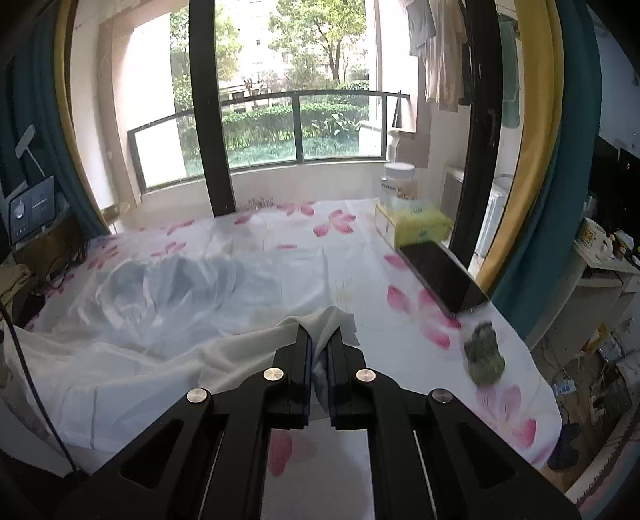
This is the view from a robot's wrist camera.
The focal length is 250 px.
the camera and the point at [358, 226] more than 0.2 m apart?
Yes.
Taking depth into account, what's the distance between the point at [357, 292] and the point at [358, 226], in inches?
Somewhere around 7.4 in.
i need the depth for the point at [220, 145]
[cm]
About 54.5 cm.
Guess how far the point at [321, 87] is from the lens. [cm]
The point at [321, 87] sits about 136.2 cm away.
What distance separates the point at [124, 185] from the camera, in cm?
Close to 154.5 cm.
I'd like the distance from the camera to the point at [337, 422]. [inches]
2.5 in.
